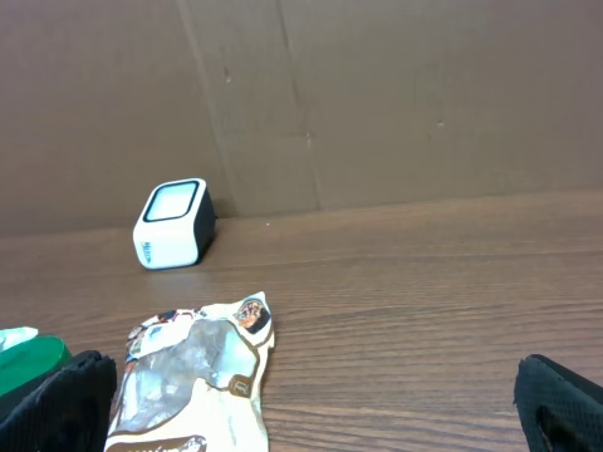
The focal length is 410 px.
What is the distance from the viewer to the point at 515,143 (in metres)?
0.543

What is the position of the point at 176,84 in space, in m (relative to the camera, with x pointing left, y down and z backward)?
(0.189, -0.215, -0.629)

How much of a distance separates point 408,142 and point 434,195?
0.091m

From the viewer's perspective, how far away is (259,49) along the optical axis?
573mm

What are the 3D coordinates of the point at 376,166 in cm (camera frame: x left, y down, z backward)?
(-11.3, -9.0, -60.9)

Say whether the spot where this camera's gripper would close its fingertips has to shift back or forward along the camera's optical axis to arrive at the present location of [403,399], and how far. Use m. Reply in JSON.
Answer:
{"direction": "forward", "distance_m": 0.207}

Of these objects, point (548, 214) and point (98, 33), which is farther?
point (98, 33)

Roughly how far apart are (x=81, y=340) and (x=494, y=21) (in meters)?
0.612

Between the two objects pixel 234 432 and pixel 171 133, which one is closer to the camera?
pixel 234 432

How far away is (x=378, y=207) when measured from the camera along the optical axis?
0.622 metres

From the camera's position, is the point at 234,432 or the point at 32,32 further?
the point at 32,32

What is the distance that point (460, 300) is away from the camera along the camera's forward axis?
0.388 metres

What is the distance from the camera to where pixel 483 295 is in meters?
0.387

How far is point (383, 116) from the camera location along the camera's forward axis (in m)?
0.572

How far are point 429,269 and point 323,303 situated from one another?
124mm

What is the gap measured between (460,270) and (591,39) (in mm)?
326

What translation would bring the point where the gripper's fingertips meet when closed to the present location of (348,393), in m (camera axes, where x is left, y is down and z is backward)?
(-0.032, 0.097, -0.223)

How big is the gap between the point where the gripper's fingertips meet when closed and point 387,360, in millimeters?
266

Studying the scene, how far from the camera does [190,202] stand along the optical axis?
58.7cm

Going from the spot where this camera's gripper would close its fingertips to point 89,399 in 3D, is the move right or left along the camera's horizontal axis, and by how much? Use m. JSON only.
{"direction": "left", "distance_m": 0.049}

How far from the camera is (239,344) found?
0.365 metres

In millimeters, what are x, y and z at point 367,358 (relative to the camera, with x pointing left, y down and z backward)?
(-57, 113, -346)

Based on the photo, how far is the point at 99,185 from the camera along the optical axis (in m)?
0.770

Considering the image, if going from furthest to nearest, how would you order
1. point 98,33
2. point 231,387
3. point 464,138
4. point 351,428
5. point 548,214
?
point 98,33, point 464,138, point 548,214, point 231,387, point 351,428

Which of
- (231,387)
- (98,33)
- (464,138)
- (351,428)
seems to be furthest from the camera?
(98,33)

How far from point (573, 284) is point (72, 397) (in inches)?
16.60

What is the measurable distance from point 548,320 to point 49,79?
79.3 cm
